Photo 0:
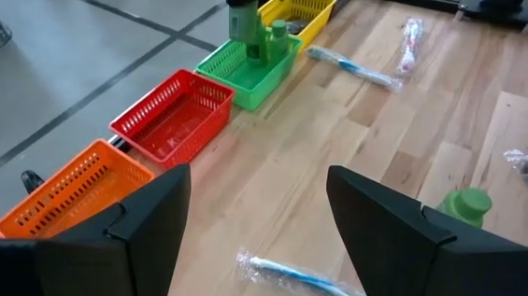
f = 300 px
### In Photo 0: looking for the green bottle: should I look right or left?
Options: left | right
right

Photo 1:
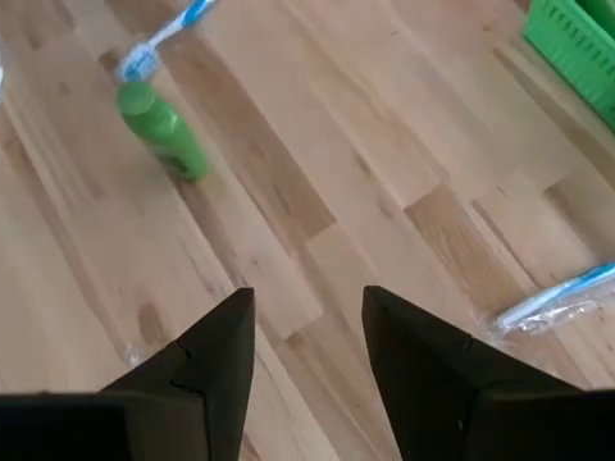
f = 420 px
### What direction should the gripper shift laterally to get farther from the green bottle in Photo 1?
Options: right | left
right

